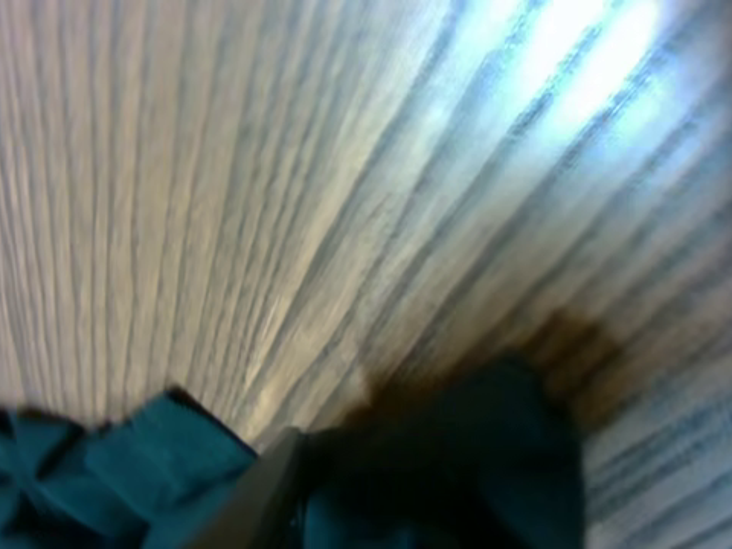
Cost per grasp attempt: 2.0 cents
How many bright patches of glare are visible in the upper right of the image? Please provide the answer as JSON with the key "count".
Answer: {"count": 1}
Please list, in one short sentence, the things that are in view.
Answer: A wood-grained surface, dark teal fabric and a blurred dark shape are in view.
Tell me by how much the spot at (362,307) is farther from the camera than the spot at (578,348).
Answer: Roughly 2.1 cm
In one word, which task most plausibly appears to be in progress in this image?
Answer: Grasping
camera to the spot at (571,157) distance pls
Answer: Roughly 7.2 cm
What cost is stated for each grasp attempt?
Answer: 2.0 cents
